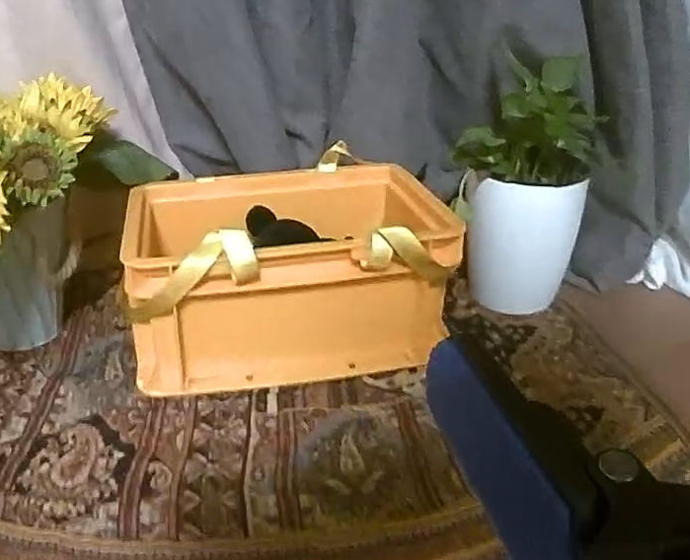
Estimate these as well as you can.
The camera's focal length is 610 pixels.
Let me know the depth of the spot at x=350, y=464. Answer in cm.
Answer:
Approximately 47 cm.
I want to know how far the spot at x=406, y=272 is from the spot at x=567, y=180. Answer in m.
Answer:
Approximately 0.22 m.
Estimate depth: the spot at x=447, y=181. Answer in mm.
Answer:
Approximately 809 mm.
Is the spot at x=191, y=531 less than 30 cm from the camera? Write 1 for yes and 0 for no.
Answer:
0
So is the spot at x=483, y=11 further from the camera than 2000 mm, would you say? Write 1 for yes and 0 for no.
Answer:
0
